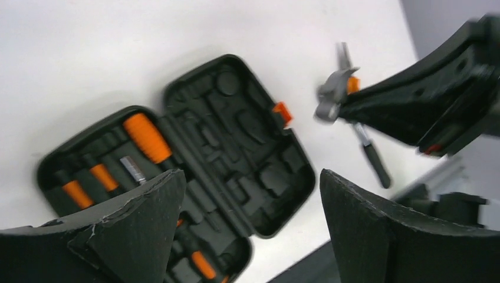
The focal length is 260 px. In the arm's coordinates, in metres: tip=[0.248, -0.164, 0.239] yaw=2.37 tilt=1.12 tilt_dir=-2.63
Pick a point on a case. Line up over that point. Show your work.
Case: pixel (236, 135)
Spot straight below the gripper: (169, 181)
Offset right in the picture ~ 0.091 m
Offset up in the picture ~ 0.069 m
Picture right, in the arm's axes = (cos(yaw), sin(yaw)) = (cos(2.37), sin(2.37)) = (-0.717, 0.697)
Picture up, in the arm's axes = (-sin(yaw), cos(yaw)) = (-0.697, -0.717)
Move = offset right * picture right + offset up * picture up = 0.091 * (-0.717, 0.697) + 0.069 * (-0.697, -0.717) = (-0.113, 0.014) m
Target = tip + move = (0.248, -0.164) + (-0.113, 0.014) = (0.135, -0.150) m
Distance to move = sqrt((-0.113)**2 + 0.014**2) = 0.114 m
Lined up before the move (within 0.02 m)? 0.114 >= 0.02, so no
